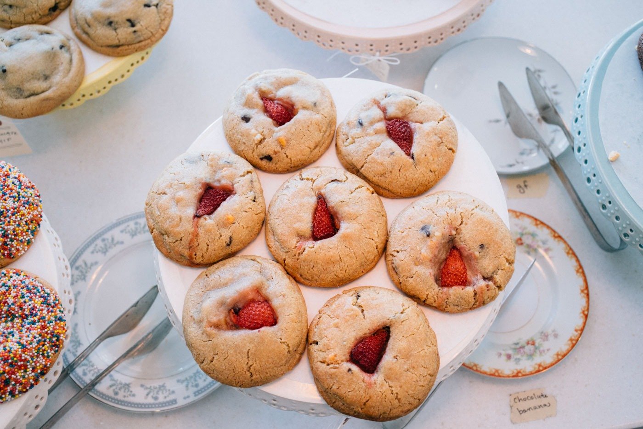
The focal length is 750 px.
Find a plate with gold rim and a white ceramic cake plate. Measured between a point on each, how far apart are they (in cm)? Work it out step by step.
Plate with gold rim: at (536, 306), depth ≈ 67.4 cm
White ceramic cake plate: at (443, 325), depth ≈ 55.1 cm
Gap across the image ≈ 10.3 cm
Depth gap = 67.4 − 55.1 = 12.3 cm
Distance = √(gap across the image² + depth gap²) = √(10.3² + 12.3²) = 16.0 cm
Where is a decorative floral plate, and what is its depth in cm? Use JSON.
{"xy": [104, 301], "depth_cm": 68.9}
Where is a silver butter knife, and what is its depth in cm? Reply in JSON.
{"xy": [533, 134], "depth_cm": 71.8}
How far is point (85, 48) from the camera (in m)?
0.696
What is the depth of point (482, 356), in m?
0.650
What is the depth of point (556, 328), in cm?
66.3
